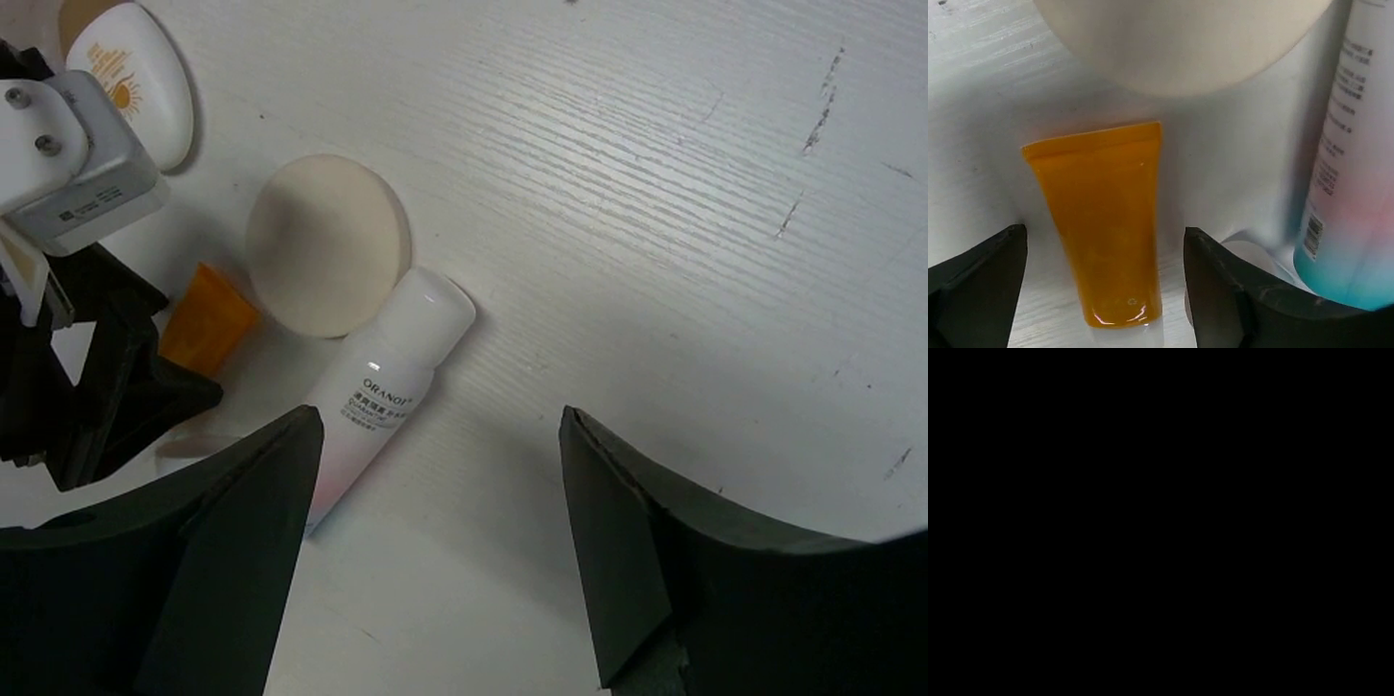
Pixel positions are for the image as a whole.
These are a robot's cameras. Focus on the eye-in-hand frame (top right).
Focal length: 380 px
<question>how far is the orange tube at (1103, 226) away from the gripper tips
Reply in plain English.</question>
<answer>Roughly 1.4 cm.</answer>
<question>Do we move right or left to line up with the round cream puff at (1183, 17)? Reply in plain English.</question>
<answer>Going by the photo, right.</answer>
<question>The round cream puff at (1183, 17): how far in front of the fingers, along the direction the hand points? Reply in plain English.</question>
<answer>1.8 cm along the approach axis.</answer>
